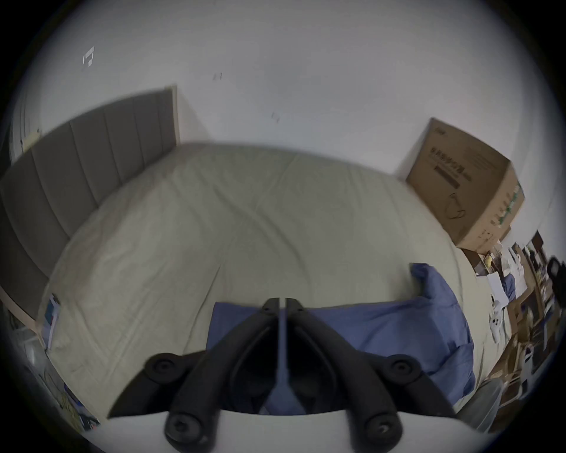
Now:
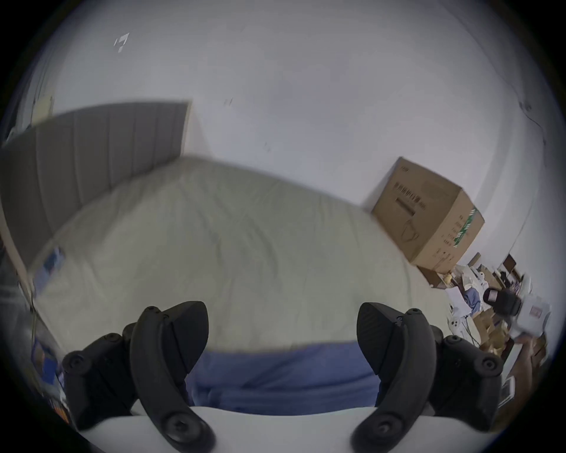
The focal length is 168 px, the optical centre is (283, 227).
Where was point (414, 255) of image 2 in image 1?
[460, 237]
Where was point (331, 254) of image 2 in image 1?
[378, 254]
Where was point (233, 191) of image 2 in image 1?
[239, 179]
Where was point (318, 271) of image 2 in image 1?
[364, 285]
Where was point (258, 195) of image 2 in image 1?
[273, 179]
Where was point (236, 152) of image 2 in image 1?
[239, 129]
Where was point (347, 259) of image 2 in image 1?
[396, 258]
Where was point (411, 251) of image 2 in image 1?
[457, 231]
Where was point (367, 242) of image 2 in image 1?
[412, 226]
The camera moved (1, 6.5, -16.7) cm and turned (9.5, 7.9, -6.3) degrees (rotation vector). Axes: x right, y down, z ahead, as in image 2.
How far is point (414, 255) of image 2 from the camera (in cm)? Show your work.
In image 1: (460, 237)
Lens distortion: too large to triangulate
Depth ≈ 72.7 cm
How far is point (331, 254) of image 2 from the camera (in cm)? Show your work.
In image 1: (378, 254)
Lens distortion: too large to triangulate
Depth ≈ 56.9 cm
